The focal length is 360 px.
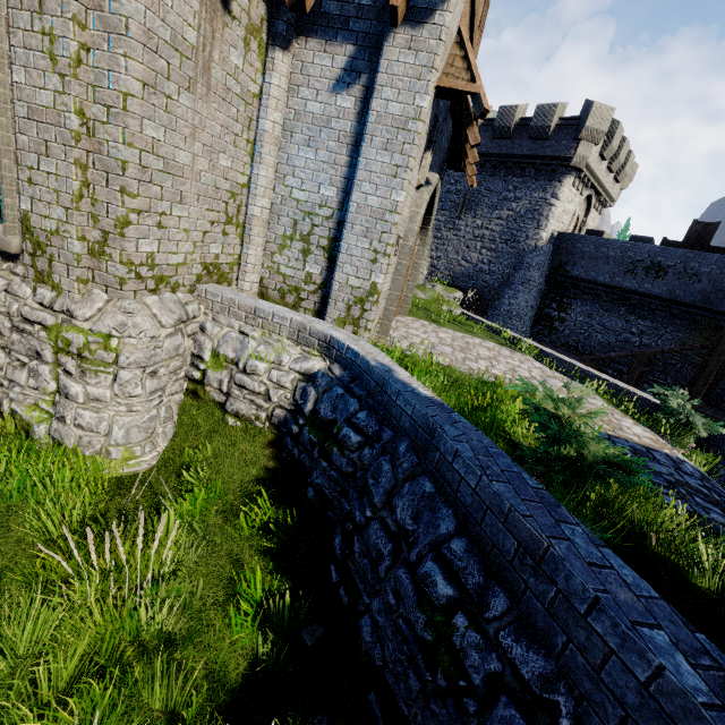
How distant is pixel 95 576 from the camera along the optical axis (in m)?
3.92

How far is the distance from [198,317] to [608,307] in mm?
24291

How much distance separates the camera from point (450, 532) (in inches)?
120

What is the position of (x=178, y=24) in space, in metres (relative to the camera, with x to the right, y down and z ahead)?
(-2.37, -4.35, 4.67)

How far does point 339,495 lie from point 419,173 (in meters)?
6.38

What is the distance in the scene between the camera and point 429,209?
10383 mm

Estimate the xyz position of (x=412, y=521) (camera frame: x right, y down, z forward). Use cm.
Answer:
(46, 145, 330)

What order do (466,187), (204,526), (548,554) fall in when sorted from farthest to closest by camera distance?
(466,187)
(204,526)
(548,554)

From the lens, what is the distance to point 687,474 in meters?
5.73

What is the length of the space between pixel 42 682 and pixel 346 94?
8526 millimetres

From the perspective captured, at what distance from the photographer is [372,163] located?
6480 mm

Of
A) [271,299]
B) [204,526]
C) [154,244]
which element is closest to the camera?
[204,526]

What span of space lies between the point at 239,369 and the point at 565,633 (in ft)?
16.8

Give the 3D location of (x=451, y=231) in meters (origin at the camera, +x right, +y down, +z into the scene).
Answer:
(6.83, -10.05, 27.84)

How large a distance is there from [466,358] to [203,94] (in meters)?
7.17

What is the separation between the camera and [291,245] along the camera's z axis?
294 inches

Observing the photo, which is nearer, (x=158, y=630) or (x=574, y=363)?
(x=158, y=630)

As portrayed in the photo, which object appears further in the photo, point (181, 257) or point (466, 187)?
point (466, 187)

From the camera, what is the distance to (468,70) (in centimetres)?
621

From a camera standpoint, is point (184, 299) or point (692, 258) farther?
point (692, 258)

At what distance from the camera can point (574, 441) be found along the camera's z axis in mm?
3904

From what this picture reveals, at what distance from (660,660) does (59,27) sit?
7587 mm

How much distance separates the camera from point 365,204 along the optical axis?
669cm
